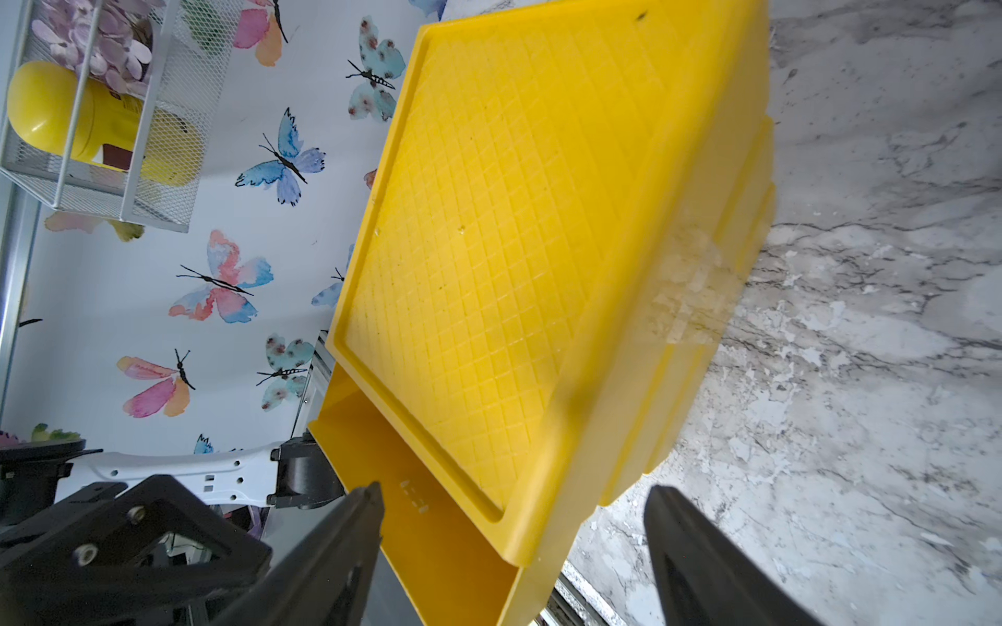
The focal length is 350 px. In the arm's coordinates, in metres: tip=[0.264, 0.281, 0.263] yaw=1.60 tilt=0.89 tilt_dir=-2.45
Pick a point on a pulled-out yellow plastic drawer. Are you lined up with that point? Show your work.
Pulled-out yellow plastic drawer: at (569, 214)
Where the gripper would land if lowered straight down: (591, 472)
Error right in the image ≈ 0.004 m
Error up in the image ≈ 0.094 m
Image right, in the arm's axes = (cos(yaw), sin(yaw)) = (cos(1.60), sin(1.60)) = (-0.029, 1.000)
Image up, in the arm's axes = (-sin(yaw), cos(yaw)) = (-1.000, -0.029)
Move = error right × image right + error up × image up = 0.004 × (-0.029, 1.000) + 0.094 × (-1.000, -0.029) = (-0.094, 0.001) m
Goal = tip + move = (0.264, 0.281) + (-0.094, 0.001) = (0.170, 0.282) m
Length of the move = √((-0.094)² + 0.001²) = 0.094 m
Lined up (within 0.02 m)? 0.094 ≥ 0.02, so no
